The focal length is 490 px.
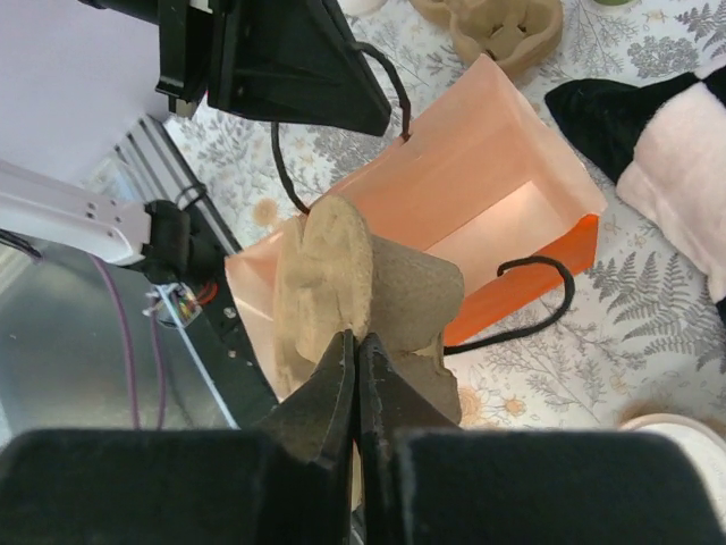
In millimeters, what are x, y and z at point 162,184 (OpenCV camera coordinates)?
(-307, -135, 750)

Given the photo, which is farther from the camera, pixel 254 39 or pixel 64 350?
pixel 64 350

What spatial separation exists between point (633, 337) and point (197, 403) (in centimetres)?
51.8

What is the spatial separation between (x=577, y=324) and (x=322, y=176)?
36.0cm

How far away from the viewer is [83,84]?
70.5 centimetres

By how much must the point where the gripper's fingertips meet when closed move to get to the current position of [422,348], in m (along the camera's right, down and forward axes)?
(0.022, 0.006, 0.019)

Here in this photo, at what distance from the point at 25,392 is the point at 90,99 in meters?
0.46

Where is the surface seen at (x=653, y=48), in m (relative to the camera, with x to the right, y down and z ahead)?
(0.320, -0.246, 0.539)

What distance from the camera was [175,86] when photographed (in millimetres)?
203

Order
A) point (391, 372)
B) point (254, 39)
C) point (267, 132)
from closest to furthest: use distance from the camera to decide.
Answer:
1. point (391, 372)
2. point (254, 39)
3. point (267, 132)

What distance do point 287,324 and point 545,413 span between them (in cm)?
40.3

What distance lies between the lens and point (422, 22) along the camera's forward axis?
65.2 centimetres

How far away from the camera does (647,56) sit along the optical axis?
0.54 m

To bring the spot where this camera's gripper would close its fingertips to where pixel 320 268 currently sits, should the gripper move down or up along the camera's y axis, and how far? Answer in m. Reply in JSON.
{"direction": "up", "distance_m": 0.021}

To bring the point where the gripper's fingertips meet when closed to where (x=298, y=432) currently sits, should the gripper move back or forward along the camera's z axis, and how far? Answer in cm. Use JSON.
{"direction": "back", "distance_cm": 7.5}

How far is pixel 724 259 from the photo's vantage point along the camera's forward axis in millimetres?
398

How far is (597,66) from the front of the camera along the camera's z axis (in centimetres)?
55.6

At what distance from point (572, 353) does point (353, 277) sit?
0.42 meters

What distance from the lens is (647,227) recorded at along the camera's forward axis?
500 mm

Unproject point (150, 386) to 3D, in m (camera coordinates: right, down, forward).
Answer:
(-0.293, 0.157, 0.670)

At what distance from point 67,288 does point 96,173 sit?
7.74 inches

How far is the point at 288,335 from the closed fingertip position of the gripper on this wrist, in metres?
0.03

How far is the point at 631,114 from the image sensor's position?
43.4 centimetres

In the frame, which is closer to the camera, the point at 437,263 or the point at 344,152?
the point at 437,263

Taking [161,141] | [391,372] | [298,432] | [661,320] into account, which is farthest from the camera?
[161,141]

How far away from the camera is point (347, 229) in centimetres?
14.7
